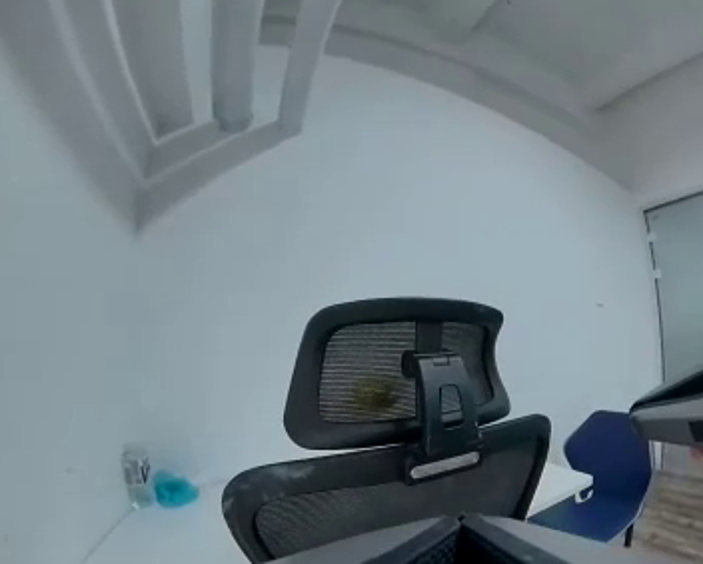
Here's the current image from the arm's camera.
Q1. I want the depth gap: how far behind pixel (326, 411) is pixel (382, 179)? Round it.
A1. 89 centimeters

Q2. I want the depth gap: how far behind pixel (338, 525) is pixel (616, 203)? Round it.
A2. 147 centimeters

Q3. I want the depth gap: how far behind pixel (692, 549) is pixel (632, 163)? Round it.
A3. 139 centimeters

Q4. Say the depth of pixel (380, 409). Round it.
A4. 36 centimeters

